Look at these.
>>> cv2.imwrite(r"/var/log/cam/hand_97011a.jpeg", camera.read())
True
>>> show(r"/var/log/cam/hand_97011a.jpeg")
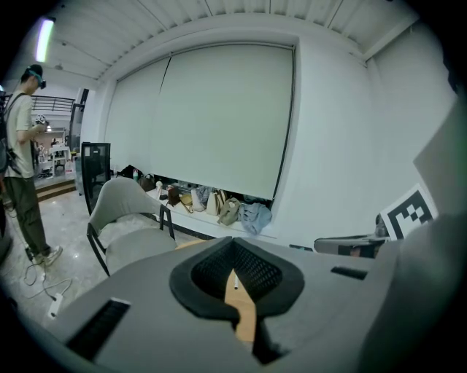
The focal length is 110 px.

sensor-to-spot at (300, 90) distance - 770 millimetres
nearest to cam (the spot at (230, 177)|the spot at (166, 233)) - the spot at (166, 233)
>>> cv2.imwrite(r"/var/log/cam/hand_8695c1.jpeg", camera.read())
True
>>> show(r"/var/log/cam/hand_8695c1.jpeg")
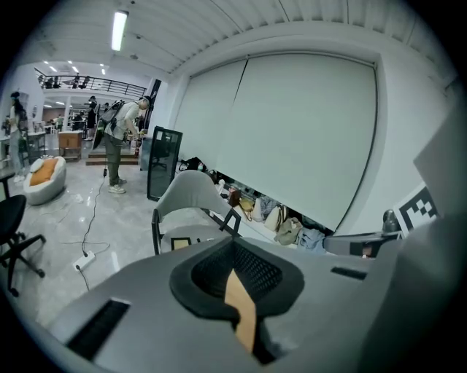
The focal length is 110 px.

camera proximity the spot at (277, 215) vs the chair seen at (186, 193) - the chair seen at (186, 193)
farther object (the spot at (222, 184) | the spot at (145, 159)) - the spot at (145, 159)
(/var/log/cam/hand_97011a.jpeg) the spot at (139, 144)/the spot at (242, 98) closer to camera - the spot at (242, 98)
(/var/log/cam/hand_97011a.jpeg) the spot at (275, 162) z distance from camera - 1133 millimetres
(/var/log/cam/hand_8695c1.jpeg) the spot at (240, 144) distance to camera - 1430 millimetres
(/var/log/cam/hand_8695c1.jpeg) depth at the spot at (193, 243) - 590 millimetres
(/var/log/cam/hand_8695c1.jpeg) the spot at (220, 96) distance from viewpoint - 1595 millimetres
